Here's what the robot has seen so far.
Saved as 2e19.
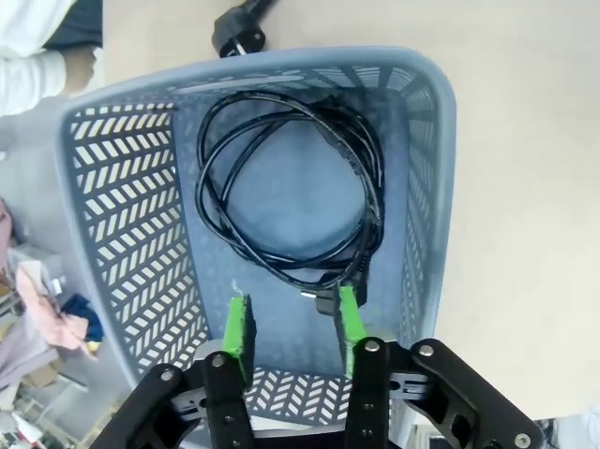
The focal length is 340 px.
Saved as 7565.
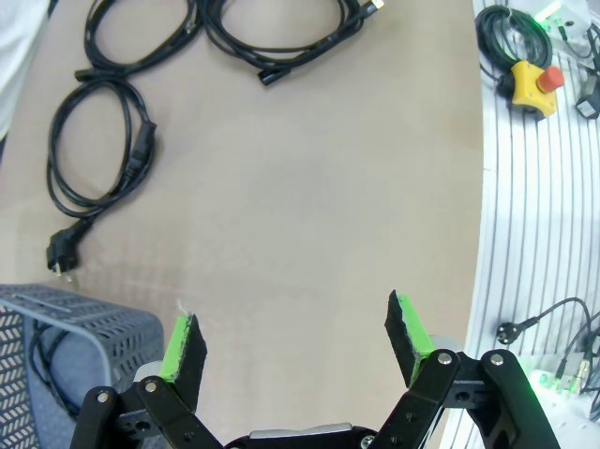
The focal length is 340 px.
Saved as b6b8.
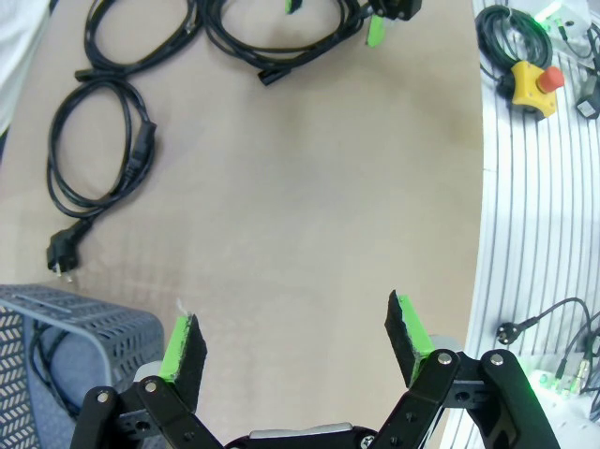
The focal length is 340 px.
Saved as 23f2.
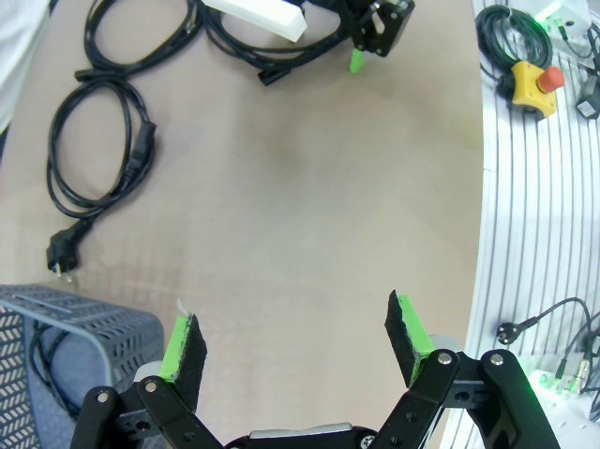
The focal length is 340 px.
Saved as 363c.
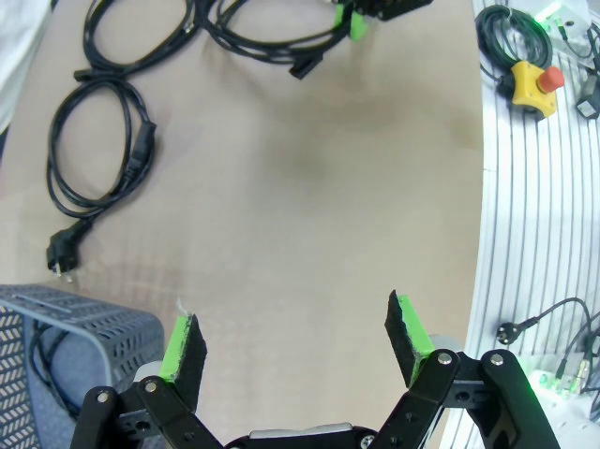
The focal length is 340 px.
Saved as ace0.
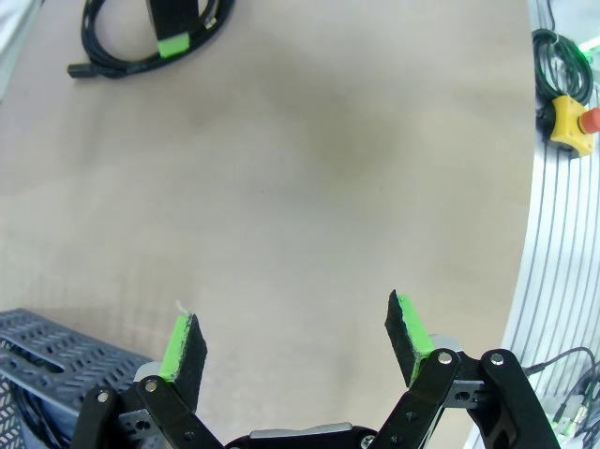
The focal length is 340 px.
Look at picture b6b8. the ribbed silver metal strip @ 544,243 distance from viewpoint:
471 mm.
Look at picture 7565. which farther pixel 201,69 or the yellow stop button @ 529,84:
The yellow stop button @ 529,84.
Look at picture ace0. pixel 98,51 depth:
260 mm.
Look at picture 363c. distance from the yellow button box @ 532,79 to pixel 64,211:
685 mm.
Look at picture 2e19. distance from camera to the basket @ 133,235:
249 mm.
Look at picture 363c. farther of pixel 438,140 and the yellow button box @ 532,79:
The yellow button box @ 532,79.
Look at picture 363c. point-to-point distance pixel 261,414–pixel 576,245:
583 mm.
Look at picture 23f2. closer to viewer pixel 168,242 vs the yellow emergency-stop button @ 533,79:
Pixel 168,242.
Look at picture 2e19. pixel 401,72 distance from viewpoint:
135 mm.
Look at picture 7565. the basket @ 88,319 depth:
229 mm.
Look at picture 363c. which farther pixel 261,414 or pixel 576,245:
Pixel 576,245.
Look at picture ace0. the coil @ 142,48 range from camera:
274 mm.
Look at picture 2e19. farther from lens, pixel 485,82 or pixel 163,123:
Pixel 163,123.
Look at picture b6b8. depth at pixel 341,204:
323 mm.
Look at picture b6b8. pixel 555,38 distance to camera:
462 mm.
